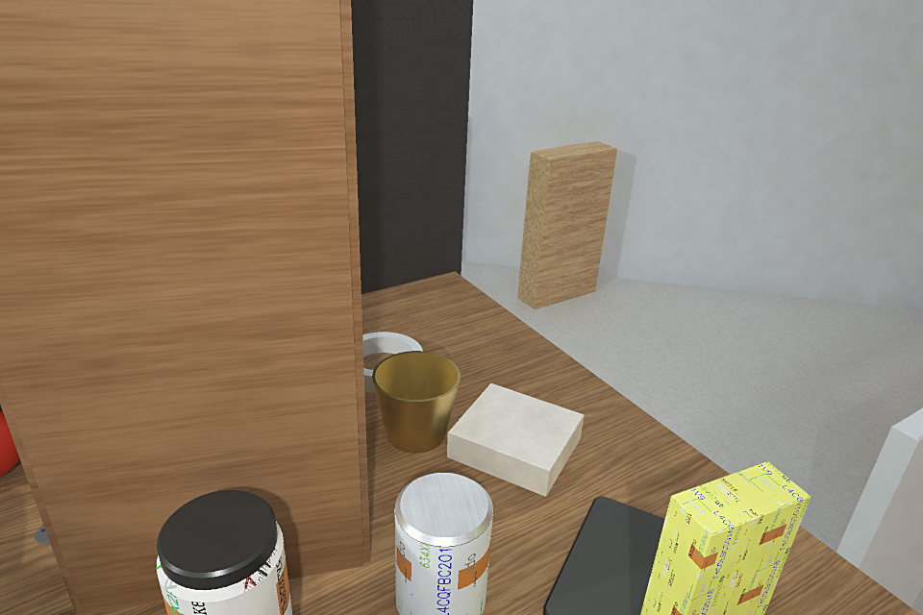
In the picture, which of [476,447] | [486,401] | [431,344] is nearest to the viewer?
[476,447]

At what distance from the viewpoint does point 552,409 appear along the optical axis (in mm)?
741

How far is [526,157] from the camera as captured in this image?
2.997m

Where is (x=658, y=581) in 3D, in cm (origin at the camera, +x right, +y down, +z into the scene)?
(13.7, 19.1, 47.8)

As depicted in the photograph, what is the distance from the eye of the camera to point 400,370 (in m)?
0.752

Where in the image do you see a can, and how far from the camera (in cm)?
(442, 546), 48.4 cm

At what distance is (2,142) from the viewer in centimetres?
36.7

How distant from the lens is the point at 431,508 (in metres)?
0.509

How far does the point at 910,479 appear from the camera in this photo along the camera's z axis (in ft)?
3.768

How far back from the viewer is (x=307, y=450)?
1.701 ft

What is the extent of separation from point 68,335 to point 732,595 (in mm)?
469

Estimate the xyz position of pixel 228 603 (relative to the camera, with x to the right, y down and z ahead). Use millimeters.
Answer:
(-142, 181, 419)

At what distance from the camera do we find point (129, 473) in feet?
1.603

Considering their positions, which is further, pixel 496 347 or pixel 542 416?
pixel 496 347

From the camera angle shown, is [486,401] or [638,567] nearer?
[638,567]

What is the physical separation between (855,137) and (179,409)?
2974 mm

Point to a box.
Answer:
[515,438]

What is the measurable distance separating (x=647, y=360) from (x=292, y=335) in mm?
2286

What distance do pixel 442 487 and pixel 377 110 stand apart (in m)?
0.559
